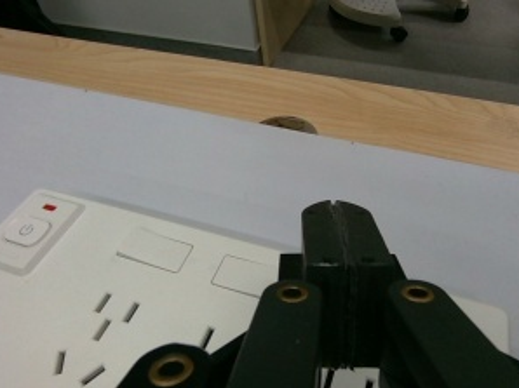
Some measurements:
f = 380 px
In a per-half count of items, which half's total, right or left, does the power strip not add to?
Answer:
Right
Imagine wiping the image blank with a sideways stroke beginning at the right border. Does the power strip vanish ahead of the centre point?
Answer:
No
